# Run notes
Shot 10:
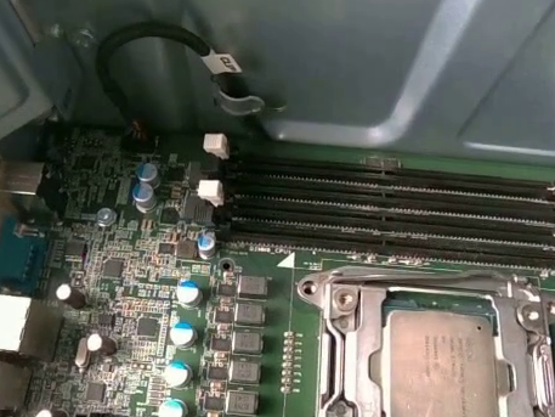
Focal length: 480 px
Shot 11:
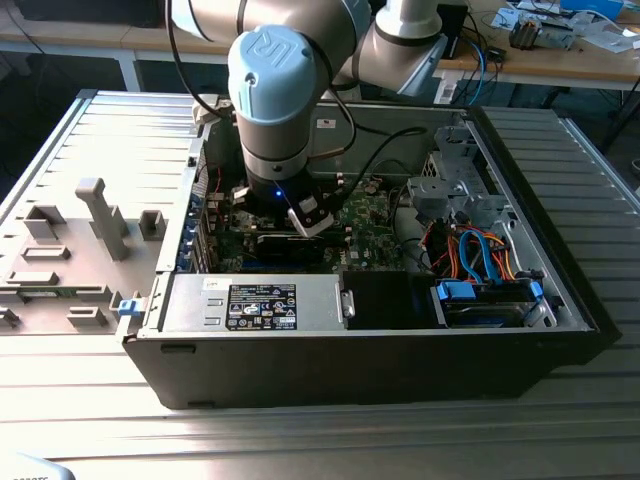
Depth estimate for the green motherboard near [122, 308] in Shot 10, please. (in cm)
17cm.

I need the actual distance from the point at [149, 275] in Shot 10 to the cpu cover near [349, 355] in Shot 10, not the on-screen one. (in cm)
8cm.

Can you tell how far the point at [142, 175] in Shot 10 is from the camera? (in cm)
19cm.

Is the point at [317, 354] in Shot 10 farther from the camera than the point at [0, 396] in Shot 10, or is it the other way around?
The point at [317, 354] in Shot 10.

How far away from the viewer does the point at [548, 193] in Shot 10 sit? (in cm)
20cm.

